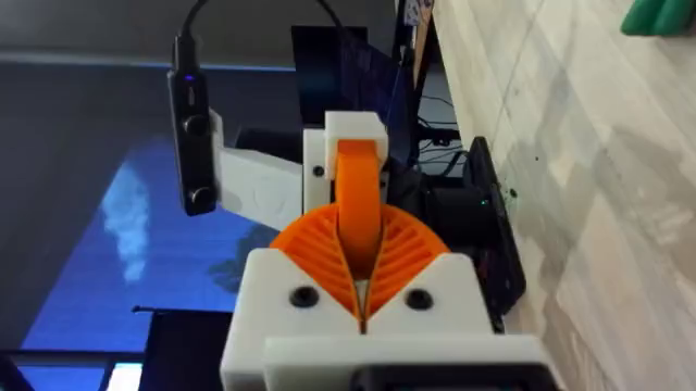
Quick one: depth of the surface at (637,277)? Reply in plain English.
The surface at (637,277) is at a depth of 0.22 meters.
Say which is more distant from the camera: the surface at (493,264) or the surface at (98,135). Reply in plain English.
Between the surface at (493,264) and the surface at (98,135), the object deeper in the scene is the surface at (98,135).
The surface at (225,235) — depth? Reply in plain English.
Relative to the camera, the surface at (225,235) sits at a depth of 2.63 meters.
